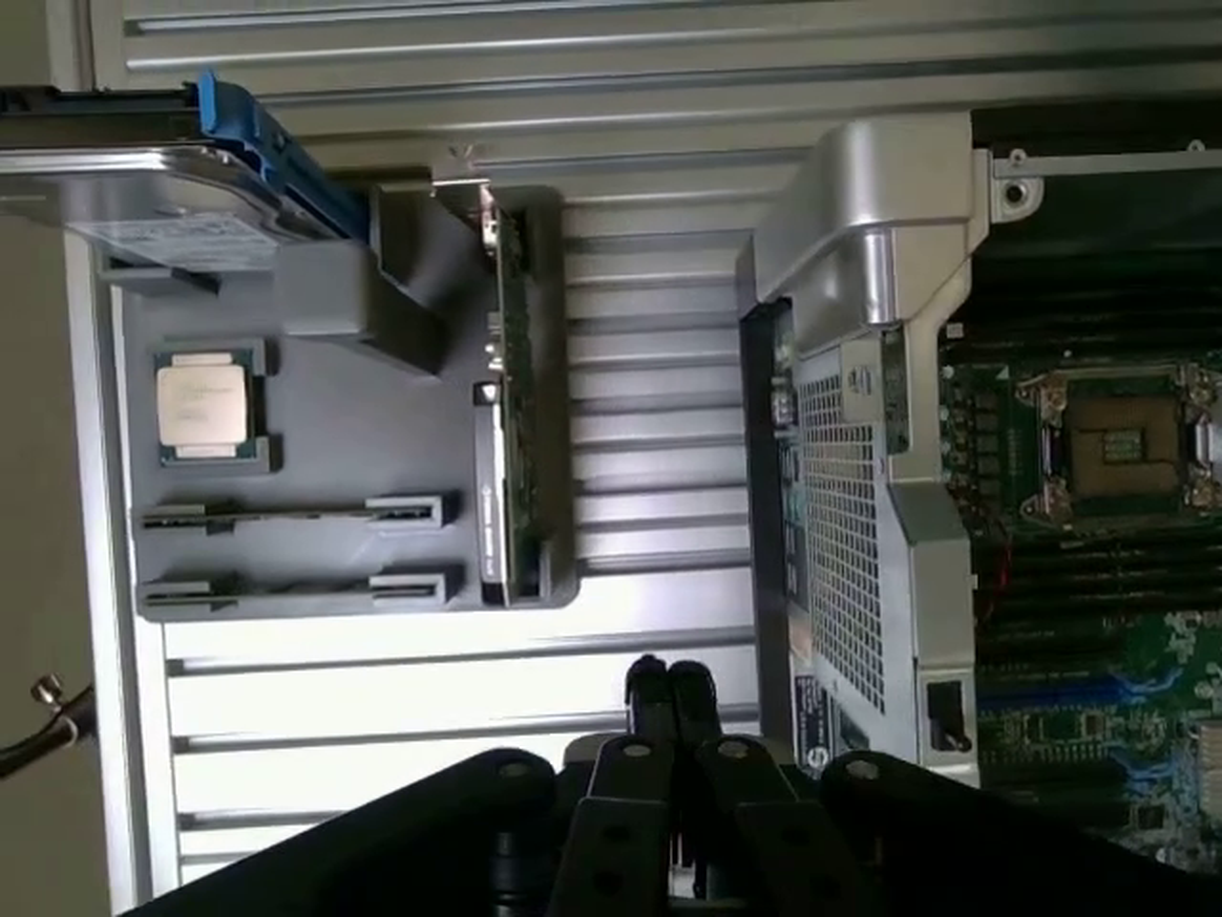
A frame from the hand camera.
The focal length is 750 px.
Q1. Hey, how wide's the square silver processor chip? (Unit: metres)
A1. 0.044

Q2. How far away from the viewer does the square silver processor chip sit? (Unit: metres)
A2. 0.350

